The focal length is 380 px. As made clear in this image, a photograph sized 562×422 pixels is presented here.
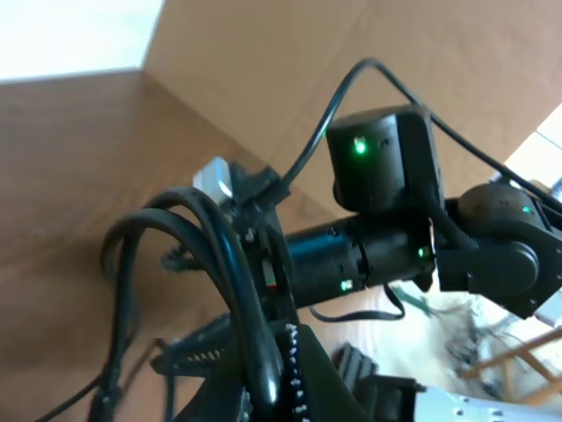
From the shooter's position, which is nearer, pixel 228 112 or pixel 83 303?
pixel 83 303

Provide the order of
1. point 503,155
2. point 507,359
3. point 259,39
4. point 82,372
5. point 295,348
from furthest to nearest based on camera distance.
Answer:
point 507,359, point 259,39, point 503,155, point 82,372, point 295,348

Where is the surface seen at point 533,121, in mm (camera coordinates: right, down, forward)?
(481, -171, 732)

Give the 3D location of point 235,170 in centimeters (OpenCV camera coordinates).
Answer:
(-2.9, -2.5, 24.3)

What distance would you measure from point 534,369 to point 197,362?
7.615 ft

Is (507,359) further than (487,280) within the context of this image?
Yes

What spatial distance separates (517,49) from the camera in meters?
0.699

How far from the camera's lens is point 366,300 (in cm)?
74.7

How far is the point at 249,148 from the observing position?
950 millimetres

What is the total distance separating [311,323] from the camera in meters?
0.620

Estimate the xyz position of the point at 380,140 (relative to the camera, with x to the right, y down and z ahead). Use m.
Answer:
(0.063, -0.045, 0.243)

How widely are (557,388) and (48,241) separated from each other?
201.4cm

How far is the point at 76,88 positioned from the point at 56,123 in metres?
0.149

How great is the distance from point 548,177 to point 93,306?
3916 mm

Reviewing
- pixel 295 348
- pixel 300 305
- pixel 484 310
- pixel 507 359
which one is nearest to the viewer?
pixel 295 348

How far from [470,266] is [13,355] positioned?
42.5cm

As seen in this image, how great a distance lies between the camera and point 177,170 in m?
0.743

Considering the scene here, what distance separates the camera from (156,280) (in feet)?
1.737

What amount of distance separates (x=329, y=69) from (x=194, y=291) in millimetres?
547

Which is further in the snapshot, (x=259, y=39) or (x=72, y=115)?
(x=259, y=39)

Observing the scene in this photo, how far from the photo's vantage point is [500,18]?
0.691 metres

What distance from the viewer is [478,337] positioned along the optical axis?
2513 mm

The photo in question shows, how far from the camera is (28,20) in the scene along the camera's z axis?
2.103 ft
